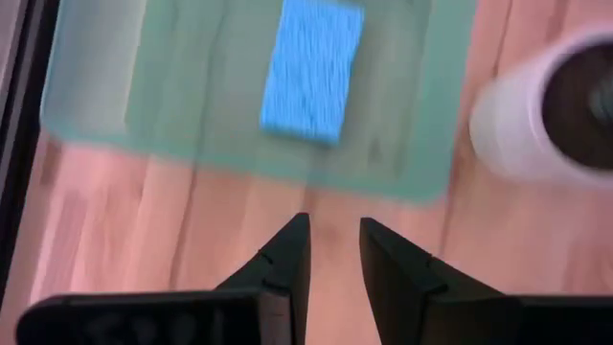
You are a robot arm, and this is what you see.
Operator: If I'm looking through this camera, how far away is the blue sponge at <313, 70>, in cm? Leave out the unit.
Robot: 23.0
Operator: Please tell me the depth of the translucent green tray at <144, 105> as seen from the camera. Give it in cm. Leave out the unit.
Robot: 24.6
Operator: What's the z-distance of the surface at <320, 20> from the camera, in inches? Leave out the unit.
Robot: 9.0
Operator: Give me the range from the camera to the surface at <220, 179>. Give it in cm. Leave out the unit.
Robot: 24.5
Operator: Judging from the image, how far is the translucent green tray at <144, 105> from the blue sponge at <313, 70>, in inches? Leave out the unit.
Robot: 5.4
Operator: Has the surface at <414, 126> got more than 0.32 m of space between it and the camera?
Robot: no
